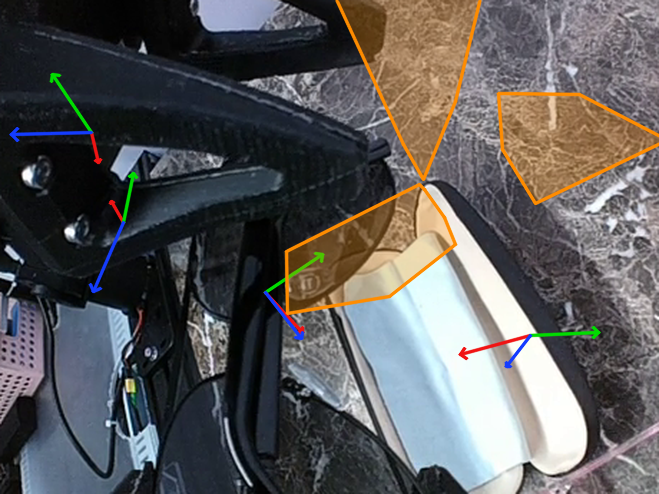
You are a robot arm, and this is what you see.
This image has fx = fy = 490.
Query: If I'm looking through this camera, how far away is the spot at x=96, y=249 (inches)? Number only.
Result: 4.1
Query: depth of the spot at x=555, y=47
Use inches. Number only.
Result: 10.6
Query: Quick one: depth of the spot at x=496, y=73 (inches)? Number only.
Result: 11.5
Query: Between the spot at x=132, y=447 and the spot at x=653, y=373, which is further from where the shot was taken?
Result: spot at x=132, y=447
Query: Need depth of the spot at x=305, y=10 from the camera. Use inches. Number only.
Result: 4.5
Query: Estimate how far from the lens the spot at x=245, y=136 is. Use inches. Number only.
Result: 3.2
